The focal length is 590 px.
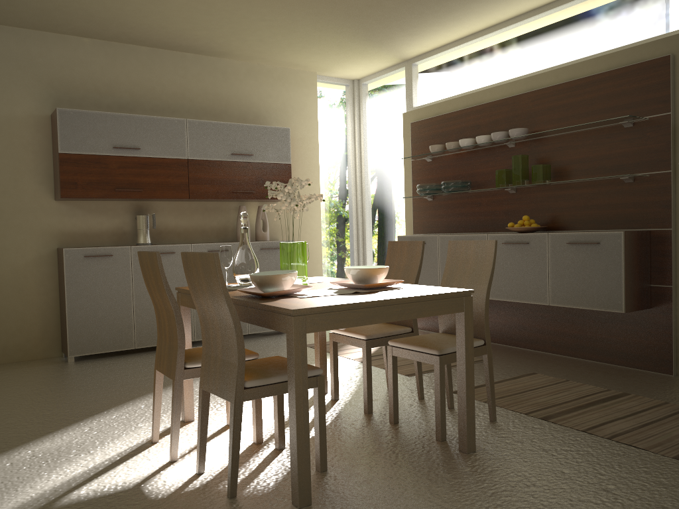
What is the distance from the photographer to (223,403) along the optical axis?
3.80 meters

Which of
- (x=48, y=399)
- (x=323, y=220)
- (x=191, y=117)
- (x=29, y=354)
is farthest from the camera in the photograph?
(x=323, y=220)

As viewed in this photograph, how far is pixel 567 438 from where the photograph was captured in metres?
3.00

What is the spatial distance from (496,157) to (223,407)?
3331 mm

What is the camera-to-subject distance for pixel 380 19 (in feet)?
17.4

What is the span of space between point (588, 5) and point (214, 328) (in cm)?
409

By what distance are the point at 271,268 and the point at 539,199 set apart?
2.81 m

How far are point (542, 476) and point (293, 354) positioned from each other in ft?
4.05

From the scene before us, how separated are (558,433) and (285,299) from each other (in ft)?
5.34

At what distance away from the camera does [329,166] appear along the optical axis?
723cm

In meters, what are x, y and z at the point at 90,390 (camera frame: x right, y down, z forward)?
(-1.79, 0.98, 4.23)

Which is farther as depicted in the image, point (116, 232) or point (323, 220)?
point (323, 220)

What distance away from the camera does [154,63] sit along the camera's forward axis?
5.92m

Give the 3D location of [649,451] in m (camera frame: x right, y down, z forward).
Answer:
(1.47, 0.94, 2.80)

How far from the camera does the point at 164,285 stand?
280cm

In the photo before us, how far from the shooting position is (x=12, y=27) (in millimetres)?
5223

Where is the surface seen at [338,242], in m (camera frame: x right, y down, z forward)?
(-0.01, -0.14, 7.32)

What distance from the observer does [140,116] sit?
217 inches

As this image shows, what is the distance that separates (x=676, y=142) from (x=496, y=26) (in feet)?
7.03

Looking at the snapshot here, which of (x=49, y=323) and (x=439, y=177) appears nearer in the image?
(x=49, y=323)

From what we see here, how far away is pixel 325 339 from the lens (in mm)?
3958

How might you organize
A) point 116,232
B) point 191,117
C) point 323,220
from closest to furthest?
point 116,232, point 191,117, point 323,220

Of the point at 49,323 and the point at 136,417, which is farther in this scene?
the point at 49,323
